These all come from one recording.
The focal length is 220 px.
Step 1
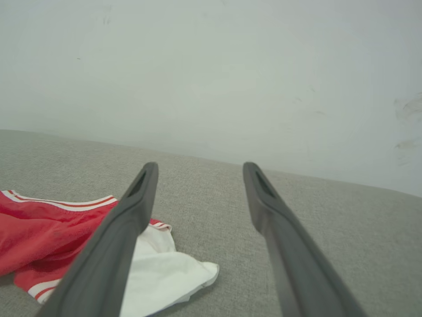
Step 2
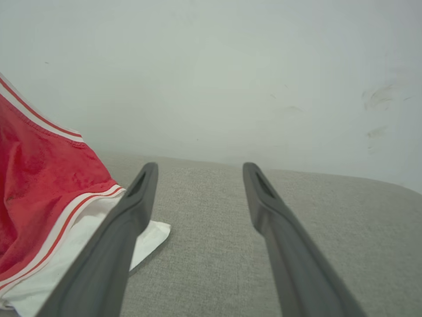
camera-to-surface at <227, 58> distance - 0.490 metres.
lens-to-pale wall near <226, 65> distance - 0.497 metres.
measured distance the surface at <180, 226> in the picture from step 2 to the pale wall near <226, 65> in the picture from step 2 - 0.393 metres.
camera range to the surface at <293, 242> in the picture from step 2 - 0.066 metres.
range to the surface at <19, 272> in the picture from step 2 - 0.172 metres.
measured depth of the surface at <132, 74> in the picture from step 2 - 0.528 metres.
